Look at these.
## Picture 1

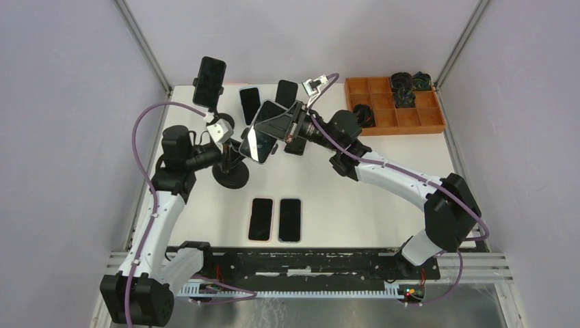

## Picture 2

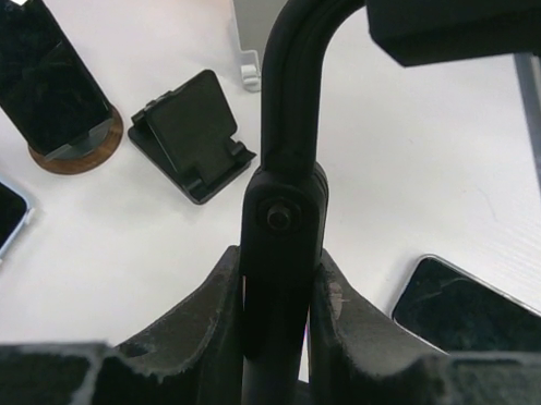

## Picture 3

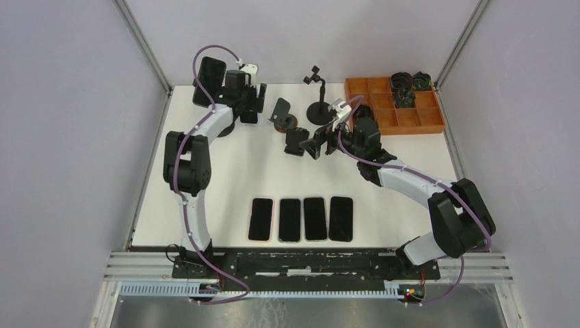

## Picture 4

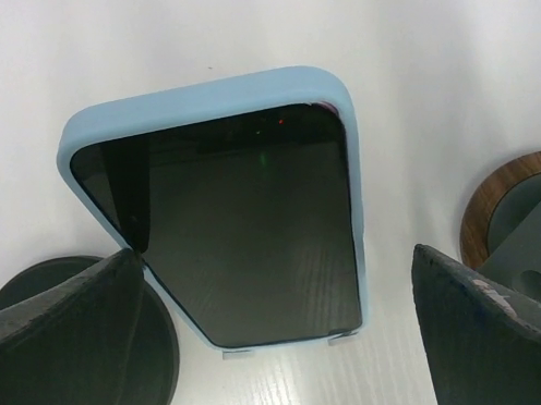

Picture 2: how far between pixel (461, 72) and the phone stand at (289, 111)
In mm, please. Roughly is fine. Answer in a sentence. Pixel (461, 72) and the phone stand at (289, 111) sit about 459 mm from each other.
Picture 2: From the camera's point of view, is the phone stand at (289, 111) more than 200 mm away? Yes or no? no
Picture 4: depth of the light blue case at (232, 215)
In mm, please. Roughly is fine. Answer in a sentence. The range from the camera to the light blue case at (232, 215) is 140 mm.
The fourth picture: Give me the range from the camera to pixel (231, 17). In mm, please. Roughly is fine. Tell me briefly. Pixel (231, 17) has a depth from the camera of 266 mm.
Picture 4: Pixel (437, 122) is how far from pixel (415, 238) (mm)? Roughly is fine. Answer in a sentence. Measured point to point, pixel (415, 238) and pixel (437, 122) are 63 mm apart.
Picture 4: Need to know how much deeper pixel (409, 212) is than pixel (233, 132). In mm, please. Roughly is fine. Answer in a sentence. The depth offset of pixel (409, 212) relative to pixel (233, 132) is 130 mm.
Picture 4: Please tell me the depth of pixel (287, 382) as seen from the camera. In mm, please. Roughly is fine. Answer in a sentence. The distance from the camera to pixel (287, 382) comes out to 246 mm.
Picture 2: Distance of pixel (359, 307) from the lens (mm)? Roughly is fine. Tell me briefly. The range from the camera to pixel (359, 307) is 95 mm.
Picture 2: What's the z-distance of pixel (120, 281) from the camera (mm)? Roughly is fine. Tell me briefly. In camera coordinates, pixel (120, 281) has a depth of 403 mm.
